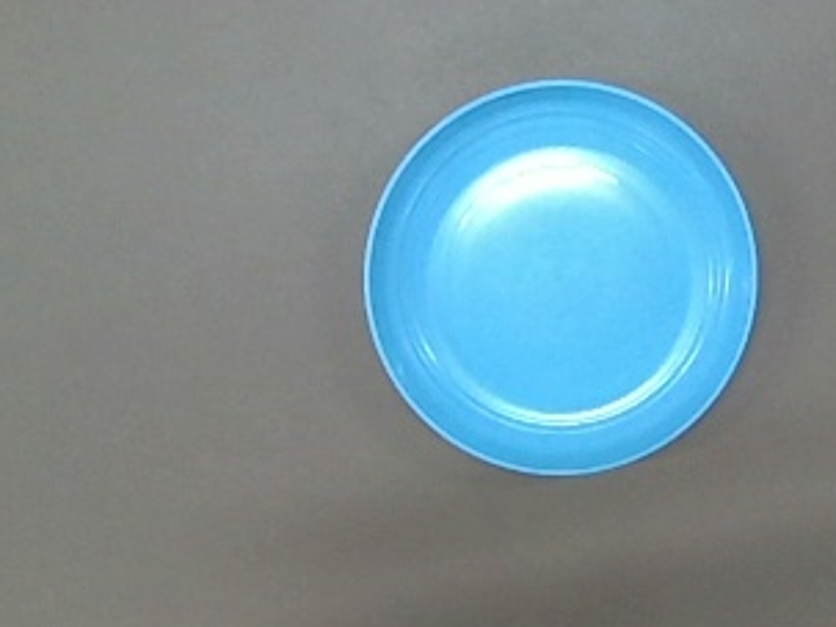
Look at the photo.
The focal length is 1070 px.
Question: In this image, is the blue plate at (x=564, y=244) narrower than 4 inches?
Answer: no

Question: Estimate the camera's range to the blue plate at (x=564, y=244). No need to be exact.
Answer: Close to 0.55 metres.

